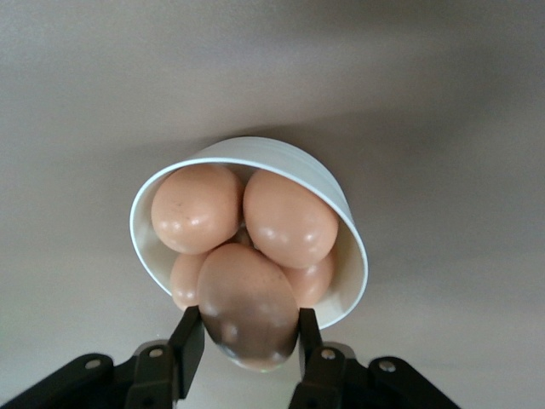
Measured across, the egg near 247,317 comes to 4.0 cm.
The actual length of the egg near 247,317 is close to 5.6 cm.
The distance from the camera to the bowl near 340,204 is 14.7 cm.
